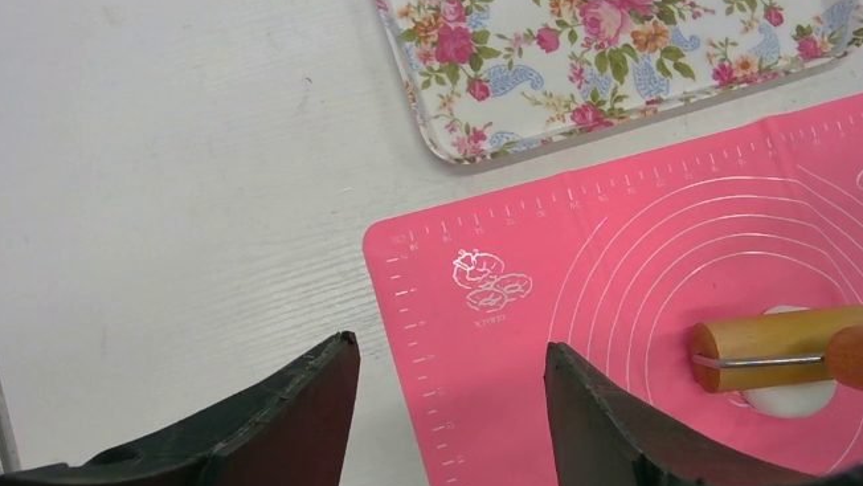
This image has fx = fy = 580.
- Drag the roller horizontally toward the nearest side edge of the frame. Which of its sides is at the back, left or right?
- Left.
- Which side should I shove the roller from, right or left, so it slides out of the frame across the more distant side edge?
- Right.
